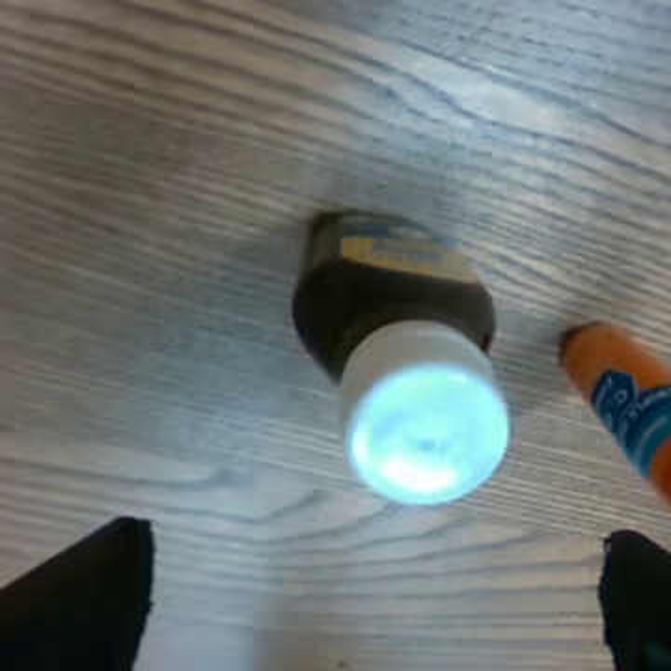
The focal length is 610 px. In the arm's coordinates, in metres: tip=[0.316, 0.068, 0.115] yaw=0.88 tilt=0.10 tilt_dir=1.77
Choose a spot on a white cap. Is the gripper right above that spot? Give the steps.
White cap: at (424, 412)
Going straight down, the gripper lands at: (364, 493)
Offset right in the picture ≈ 0.010 m
Offset up in the picture ≈ 0.018 m
Picture right, in the arm's axes = (cos(yaw), sin(yaw)) = (cos(0.88), sin(0.88)) = (0.637, 0.771)
Picture up, in the arm's axes = (-sin(yaw), cos(yaw)) = (-0.771, 0.637)
Move = offset right · picture right + offset up · picture up = 0.010 · (0.637, 0.771) + 0.018 · (-0.771, 0.637) = (-0.008, 0.019) m
New position = tip + move = (0.316, 0.068) + (-0.008, 0.019) = (0.308, 0.087) m
Length of the move = √((-0.008)² + 0.019²) = 0.021 m
Lined up (within 0.02 m)? 0.021 ≥ 0.02, so no
